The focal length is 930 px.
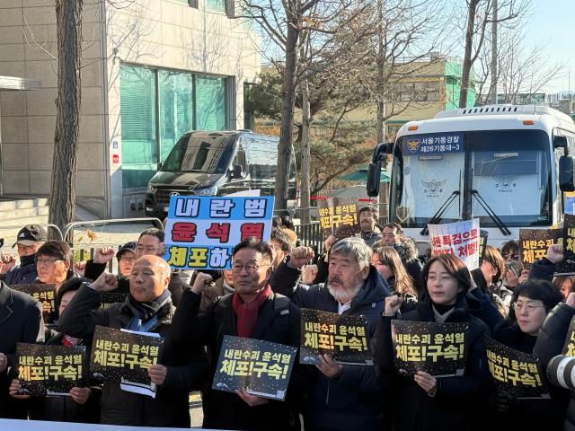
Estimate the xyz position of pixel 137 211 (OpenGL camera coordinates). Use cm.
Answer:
(-449, 12, -2802)

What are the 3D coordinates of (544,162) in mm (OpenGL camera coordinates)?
(3715, 759, -13477)

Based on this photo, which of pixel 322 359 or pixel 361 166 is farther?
pixel 361 166

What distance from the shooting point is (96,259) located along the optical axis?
755 centimetres

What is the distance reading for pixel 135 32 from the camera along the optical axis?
27.5 meters

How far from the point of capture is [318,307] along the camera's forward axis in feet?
19.5

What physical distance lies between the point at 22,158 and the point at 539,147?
17623 mm

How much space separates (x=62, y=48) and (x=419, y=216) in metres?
5.68

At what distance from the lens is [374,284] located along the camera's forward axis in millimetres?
5844

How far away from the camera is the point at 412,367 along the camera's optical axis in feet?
16.9

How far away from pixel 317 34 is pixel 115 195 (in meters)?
8.21

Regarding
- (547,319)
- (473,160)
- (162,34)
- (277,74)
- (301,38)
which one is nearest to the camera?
(547,319)

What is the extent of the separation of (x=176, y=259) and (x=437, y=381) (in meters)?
2.71

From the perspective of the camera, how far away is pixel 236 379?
5.21m

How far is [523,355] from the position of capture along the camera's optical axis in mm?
4984

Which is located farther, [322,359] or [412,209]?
[412,209]

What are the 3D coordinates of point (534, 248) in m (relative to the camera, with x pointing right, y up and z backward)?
(2.53, -0.34, -9.56)

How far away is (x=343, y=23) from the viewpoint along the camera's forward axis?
1816 cm

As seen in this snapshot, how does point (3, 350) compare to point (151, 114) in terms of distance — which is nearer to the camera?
point (3, 350)

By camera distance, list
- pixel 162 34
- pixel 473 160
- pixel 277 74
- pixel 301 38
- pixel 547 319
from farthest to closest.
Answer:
pixel 277 74 → pixel 162 34 → pixel 301 38 → pixel 473 160 → pixel 547 319

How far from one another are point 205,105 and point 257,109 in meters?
4.67

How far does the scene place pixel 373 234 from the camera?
465 inches

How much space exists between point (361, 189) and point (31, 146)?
46.9 feet
